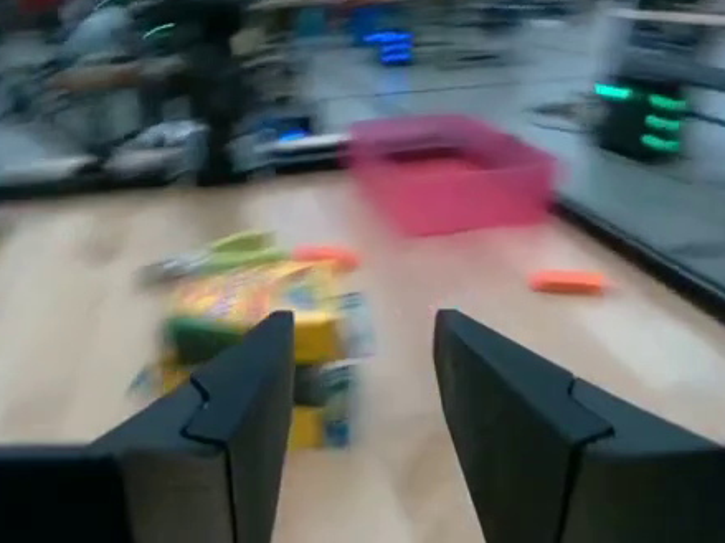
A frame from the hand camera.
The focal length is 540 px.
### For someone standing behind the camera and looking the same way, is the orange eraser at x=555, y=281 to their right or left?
right

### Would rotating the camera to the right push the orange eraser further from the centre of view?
no

